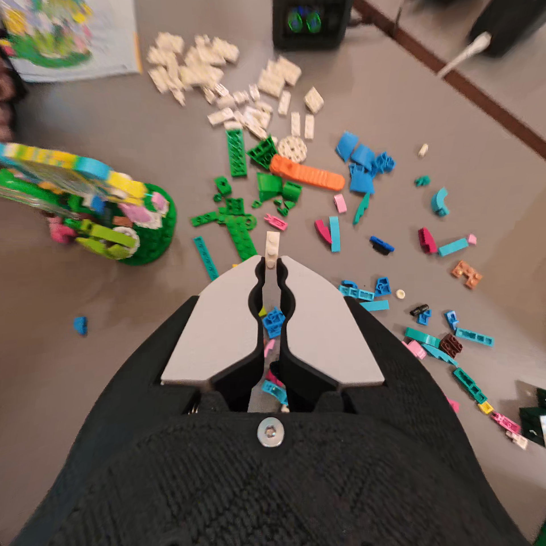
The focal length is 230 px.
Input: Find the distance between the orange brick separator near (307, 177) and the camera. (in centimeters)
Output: 22.2
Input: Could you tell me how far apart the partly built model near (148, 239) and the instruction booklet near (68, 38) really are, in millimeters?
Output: 241
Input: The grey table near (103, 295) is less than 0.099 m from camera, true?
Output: no
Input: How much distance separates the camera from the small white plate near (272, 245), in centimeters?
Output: 14.3
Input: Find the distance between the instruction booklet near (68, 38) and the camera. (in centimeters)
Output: 24.0
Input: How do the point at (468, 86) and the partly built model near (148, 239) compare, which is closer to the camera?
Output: partly built model near (148, 239)
